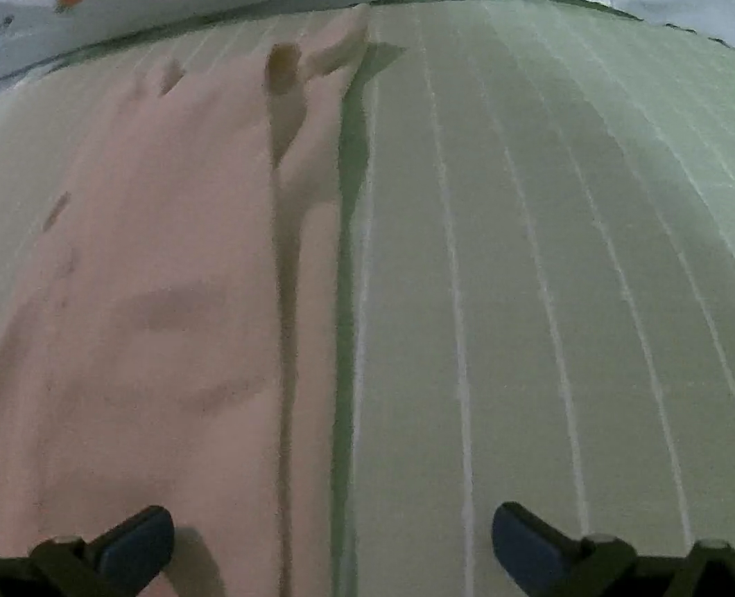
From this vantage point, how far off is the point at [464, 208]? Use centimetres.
24 cm

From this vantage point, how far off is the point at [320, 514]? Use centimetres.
14 cm

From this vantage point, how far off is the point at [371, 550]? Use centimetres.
14 cm

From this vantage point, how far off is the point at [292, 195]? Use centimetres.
25 cm

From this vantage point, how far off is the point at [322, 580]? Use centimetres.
13 cm

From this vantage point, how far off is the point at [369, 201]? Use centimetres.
25 cm

